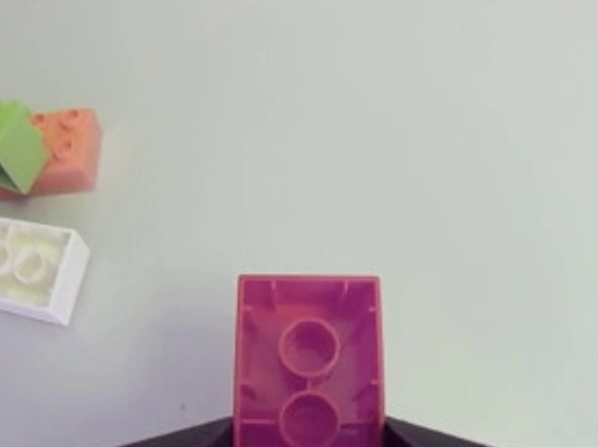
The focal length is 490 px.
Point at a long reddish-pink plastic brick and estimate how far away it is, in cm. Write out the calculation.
Position in the image: (305, 376)
Opposite edges: (232, 421), (383, 421)
Size in the image = 383 - 232 = 151 px
True size: about 3.4 cm
Distance = focal length * true size / size in the image = 490 * 3.4 / 151 = 11.0 cm
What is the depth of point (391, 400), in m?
0.177
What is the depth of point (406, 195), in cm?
20.5
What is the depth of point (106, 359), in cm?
16.9
